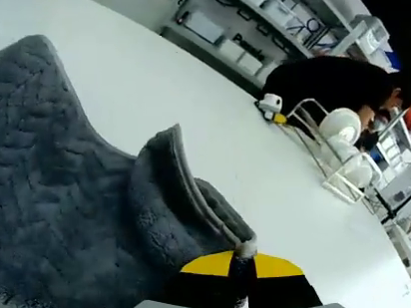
[INFO] point (339, 291) camera range (centimetres): 24
[INFO] lens-to-point (192, 87) distance (centimetres): 50
[INFO] greater camera distance (point (239, 23), point (328, 159)): point (239, 23)
[INFO] point (319, 22) camera range (centimetres): 198
